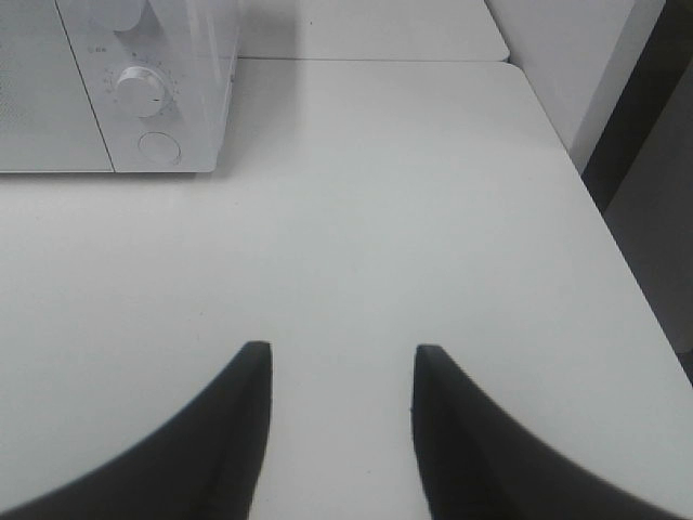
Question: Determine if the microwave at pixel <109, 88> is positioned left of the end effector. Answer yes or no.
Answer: Yes

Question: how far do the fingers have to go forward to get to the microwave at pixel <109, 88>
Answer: The microwave at pixel <109, 88>: 36.1 centimetres.

